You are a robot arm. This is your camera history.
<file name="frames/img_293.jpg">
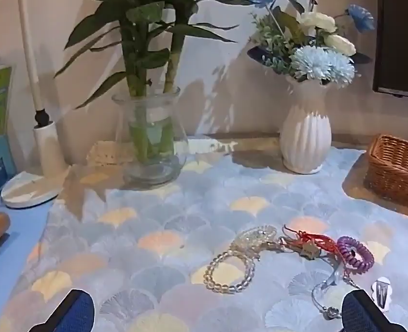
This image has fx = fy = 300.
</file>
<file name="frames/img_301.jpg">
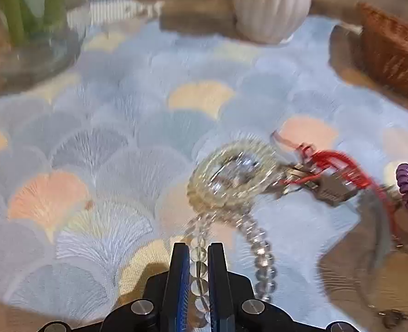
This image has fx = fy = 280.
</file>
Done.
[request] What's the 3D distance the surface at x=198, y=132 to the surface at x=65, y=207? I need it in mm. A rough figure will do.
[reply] 107 millimeters.
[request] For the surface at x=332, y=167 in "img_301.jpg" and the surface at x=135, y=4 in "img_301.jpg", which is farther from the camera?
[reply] The surface at x=135, y=4 in "img_301.jpg".
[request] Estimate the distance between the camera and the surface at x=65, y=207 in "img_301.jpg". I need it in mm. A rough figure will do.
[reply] 157 millimeters.
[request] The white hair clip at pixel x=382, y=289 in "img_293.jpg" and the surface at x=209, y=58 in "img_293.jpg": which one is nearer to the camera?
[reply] The white hair clip at pixel x=382, y=289 in "img_293.jpg".
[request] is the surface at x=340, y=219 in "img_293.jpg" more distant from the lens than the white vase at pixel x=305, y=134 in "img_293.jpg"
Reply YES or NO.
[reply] NO.
